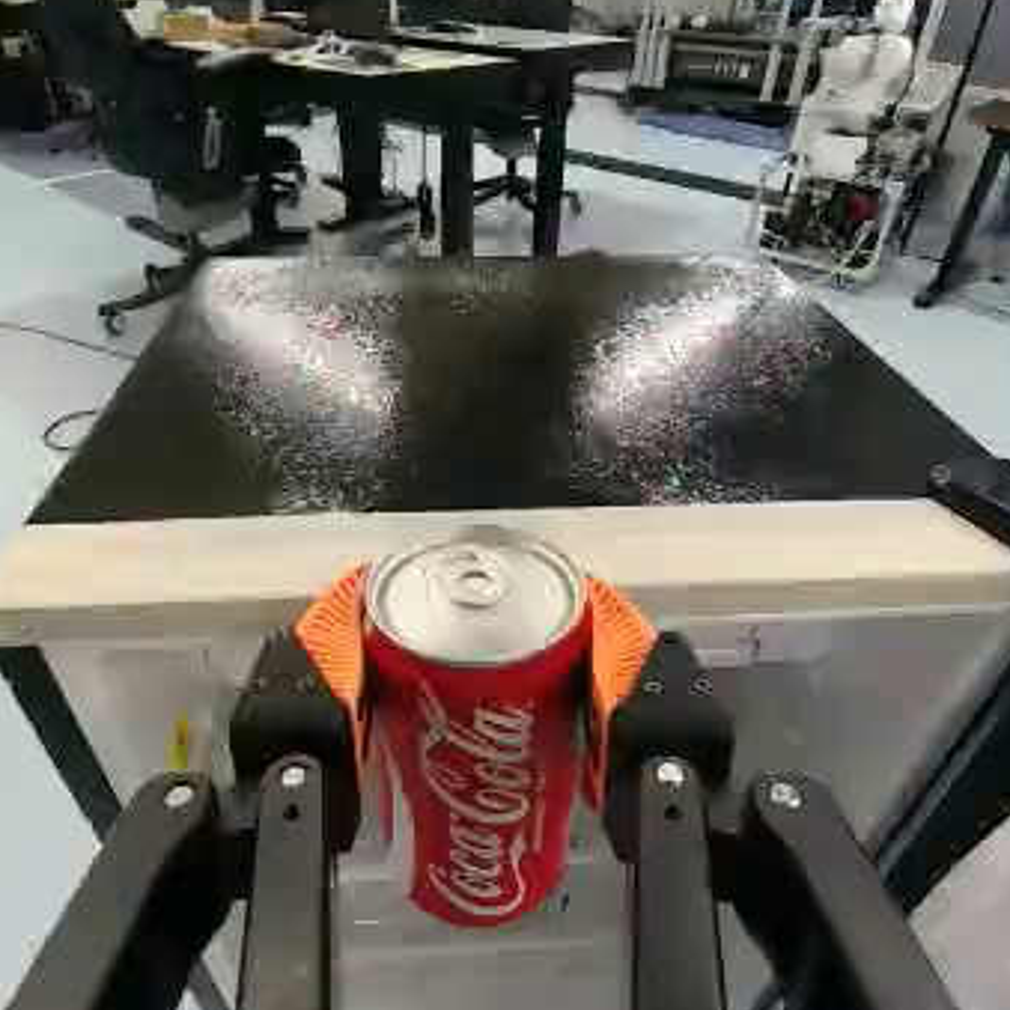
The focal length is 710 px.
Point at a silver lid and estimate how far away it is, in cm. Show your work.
Pixel: (487, 594)
Edges: (367, 595), (582, 595)
Size in pixels = 582 - 367 = 215 px
Real size ≈ 5.3 cm
Distance from the camera = focal length · real size / size in pixels = 710 · 5.3 / 215 = 17.5 cm
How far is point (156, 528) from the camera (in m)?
0.300
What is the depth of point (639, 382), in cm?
41.8
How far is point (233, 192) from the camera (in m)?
2.081
